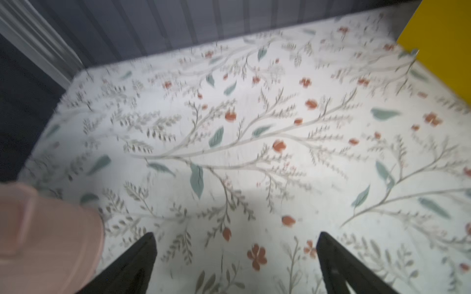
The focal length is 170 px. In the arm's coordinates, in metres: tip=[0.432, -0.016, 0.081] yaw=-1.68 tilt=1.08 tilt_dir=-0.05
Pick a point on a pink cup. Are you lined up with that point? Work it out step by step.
Pink cup: at (48, 236)
Going straight down, the gripper lands at: (243, 249)
Error right in the image ~ -0.132 m
Error up in the image ~ 0.005 m
Image right, in the arm's axes = (cos(yaw), sin(yaw)) = (cos(-1.68), sin(-1.68)) = (-0.109, -0.994)
Image up, in the arm's axes = (-sin(yaw), cos(yaw)) = (0.994, -0.109)
Move = error right * image right + error up * image up = -0.132 * (-0.109, -0.994) + 0.005 * (0.994, -0.109) = (0.019, 0.131) m
Target = tip + move = (0.432, -0.016) + (0.019, 0.131) = (0.451, 0.115) m
Length of the move = sqrt(0.019**2 + 0.131**2) = 0.132 m
Lined up (within 0.02 m)? 0.132 >= 0.02, so no
